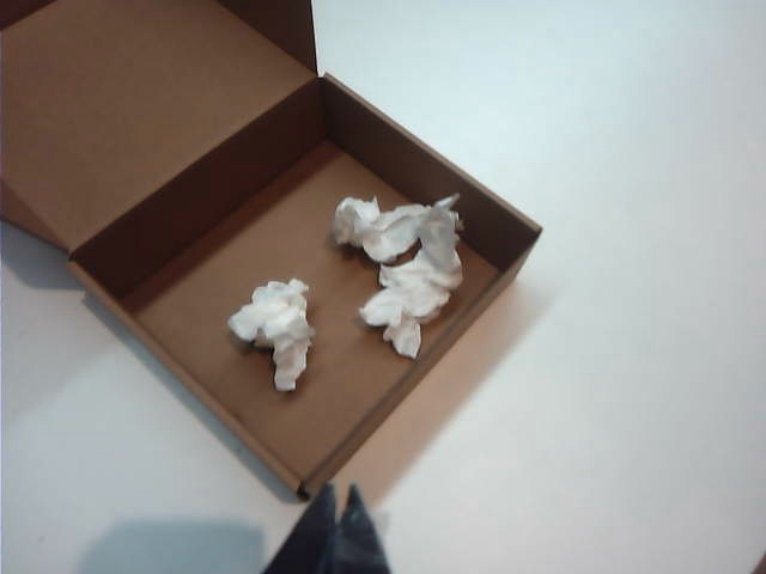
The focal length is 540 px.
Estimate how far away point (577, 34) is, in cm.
48.5
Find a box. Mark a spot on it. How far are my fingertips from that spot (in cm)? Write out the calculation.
Where the fingertips would meet: at (340, 506), depth: about 9.5 cm
Box: at (182, 150), depth: about 33.5 cm
Ahead = object depth - fingertip depth = 33.5 - 9.5 = 24.0 cm
Right of the fingertips: about -12.0 cm
Down from the fingertips: about -12.3 cm
Distance = sqrt(ahead^2 + right^2 + down^2) = sqrt(24.0^2 + (-12.0)^2 + (-12.3)^2) = 29.5 cm
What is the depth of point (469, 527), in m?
0.31
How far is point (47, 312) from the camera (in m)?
0.35
